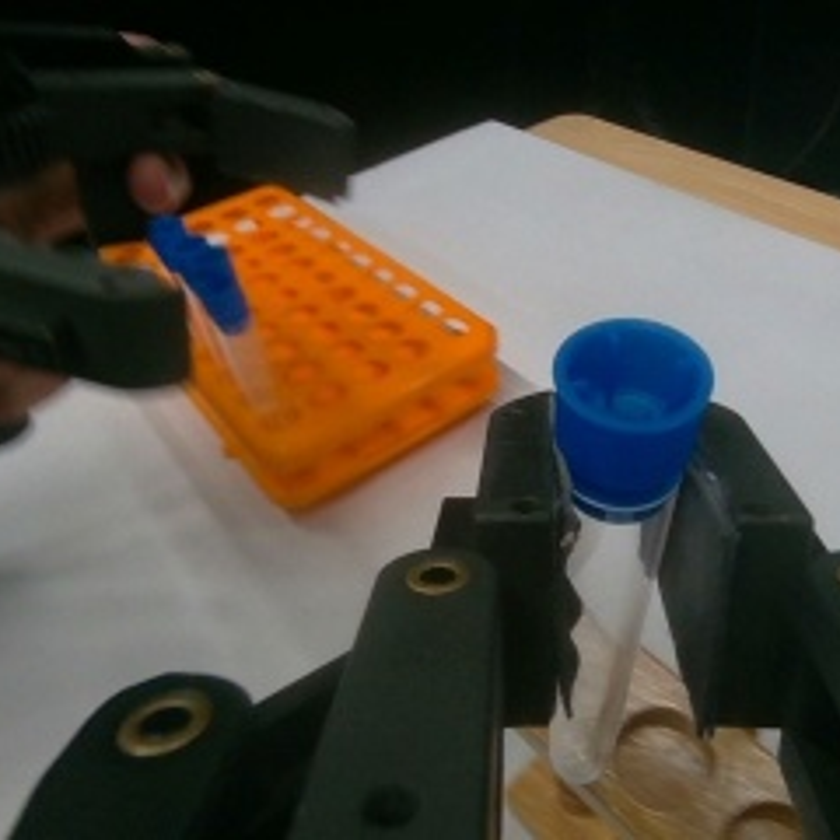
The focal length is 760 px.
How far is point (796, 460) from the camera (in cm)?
34.5
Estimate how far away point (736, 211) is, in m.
0.555
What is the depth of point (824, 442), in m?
0.352
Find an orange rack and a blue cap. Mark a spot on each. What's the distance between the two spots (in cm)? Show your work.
Orange rack: pixel (372, 348), depth ≈ 35.5 cm
Blue cap: pixel (635, 376), depth ≈ 7.2 cm
Difference across the image ≈ 9.0 cm
Depth difference = 35.5 - 7.2 = 28.3 cm
Straight-line distance = √(difference across the image² + depth difference²) = √(9.0² + 28.3²) = 29.7 cm
